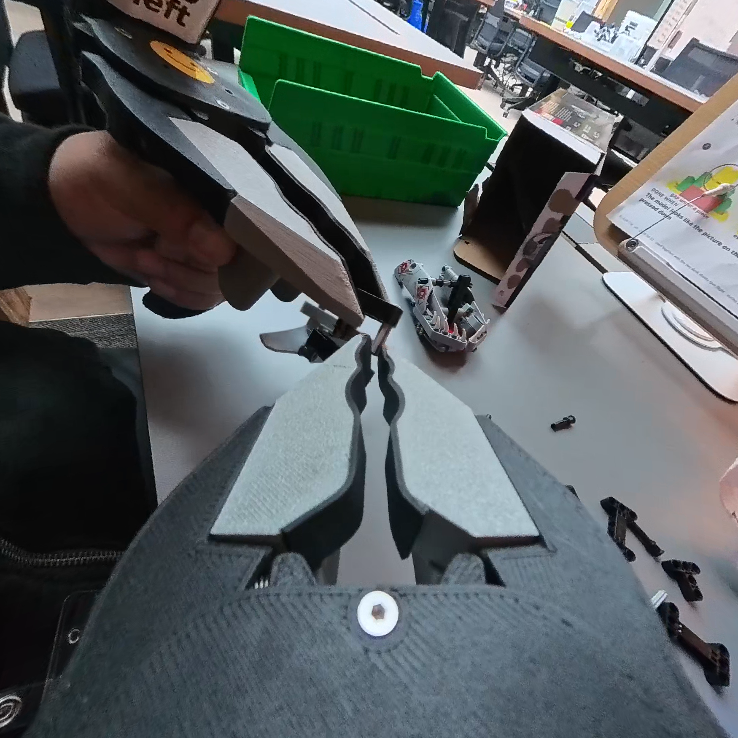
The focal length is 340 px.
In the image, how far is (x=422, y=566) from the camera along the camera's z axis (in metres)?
0.190

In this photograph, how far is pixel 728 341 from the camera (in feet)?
1.104

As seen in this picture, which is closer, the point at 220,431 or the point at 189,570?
the point at 189,570

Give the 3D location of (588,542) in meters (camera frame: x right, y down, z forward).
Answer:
(0.041, 0.032, 0.062)

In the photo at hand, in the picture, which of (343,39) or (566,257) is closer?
(566,257)

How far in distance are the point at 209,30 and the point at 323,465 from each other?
826mm

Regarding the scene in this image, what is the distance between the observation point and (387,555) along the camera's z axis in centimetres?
19.2

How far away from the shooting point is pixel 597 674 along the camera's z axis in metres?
0.042

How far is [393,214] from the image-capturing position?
44.6 centimetres

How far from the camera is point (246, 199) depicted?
0.128m

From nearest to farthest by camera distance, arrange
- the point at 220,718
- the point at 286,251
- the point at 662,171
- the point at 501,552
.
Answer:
the point at 220,718, the point at 501,552, the point at 286,251, the point at 662,171

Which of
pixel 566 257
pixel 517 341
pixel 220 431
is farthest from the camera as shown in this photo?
pixel 566 257

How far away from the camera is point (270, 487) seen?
73 mm

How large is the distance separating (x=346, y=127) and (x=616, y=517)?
435 millimetres

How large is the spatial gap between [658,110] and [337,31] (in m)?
1.646

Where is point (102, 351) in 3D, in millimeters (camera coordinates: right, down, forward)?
(-198, -12, 258)

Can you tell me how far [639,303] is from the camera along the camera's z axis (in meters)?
0.462

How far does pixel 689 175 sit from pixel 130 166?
0.518 meters

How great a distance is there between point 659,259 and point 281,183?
41.2 centimetres

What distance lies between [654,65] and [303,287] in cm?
470.0

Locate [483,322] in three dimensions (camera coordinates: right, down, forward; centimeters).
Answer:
(10.0, -4.0, 29.5)

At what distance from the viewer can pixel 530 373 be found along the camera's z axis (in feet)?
1.058

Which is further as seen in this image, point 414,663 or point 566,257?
point 566,257
